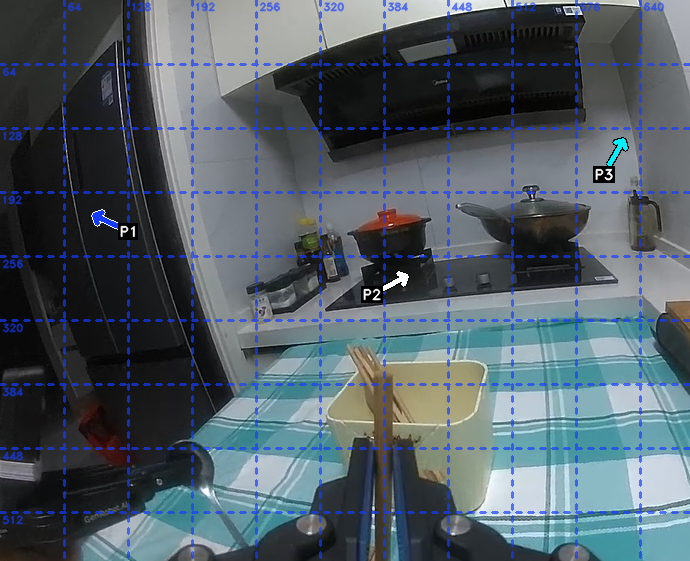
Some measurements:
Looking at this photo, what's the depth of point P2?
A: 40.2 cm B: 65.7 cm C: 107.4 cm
C
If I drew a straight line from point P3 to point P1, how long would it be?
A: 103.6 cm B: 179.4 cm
B
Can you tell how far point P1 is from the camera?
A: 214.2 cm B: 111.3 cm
B
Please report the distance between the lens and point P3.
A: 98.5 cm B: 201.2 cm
A
